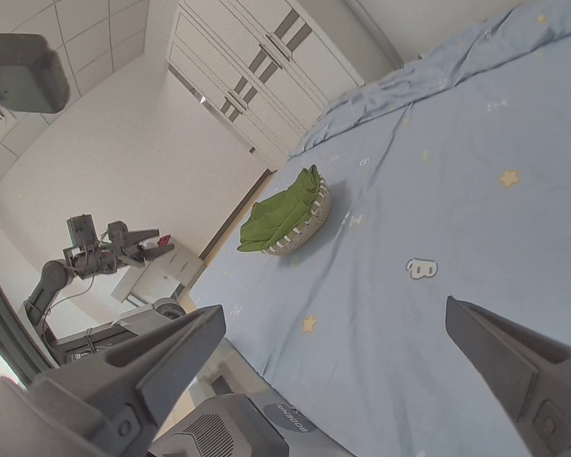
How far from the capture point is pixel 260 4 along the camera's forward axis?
3.754ft

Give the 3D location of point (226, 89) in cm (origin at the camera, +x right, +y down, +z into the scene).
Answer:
(-60.2, -127.1, 204.1)

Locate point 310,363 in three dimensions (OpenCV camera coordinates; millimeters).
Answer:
(34, 221, 375)

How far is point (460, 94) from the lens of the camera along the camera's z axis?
1.586 ft

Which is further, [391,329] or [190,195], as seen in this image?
[190,195]

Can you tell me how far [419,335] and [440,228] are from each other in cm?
17.0

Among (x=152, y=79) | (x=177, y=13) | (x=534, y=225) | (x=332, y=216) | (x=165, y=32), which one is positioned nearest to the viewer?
(x=534, y=225)

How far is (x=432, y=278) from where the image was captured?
29.7 cm

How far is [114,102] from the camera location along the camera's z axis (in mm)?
2900

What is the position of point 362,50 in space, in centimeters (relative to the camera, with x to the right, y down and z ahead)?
(47.5, -117.1, 126.7)

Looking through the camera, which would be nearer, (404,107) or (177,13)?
(404,107)

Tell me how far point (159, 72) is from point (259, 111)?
2.494 meters

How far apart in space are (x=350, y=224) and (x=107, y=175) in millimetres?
3580

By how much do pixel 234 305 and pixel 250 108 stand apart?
1903 mm

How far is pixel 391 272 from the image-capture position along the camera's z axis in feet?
1.195

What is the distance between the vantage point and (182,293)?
327.2 centimetres

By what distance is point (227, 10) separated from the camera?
4.203ft

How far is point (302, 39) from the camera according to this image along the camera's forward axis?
48.27 inches

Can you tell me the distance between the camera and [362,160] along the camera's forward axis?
0.693 metres

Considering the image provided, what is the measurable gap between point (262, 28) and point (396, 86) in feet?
3.745

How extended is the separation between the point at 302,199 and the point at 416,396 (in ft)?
1.437

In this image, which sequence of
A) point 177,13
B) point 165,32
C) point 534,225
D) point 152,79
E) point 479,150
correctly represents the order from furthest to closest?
point 152,79
point 165,32
point 177,13
point 479,150
point 534,225

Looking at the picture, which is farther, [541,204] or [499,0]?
[499,0]
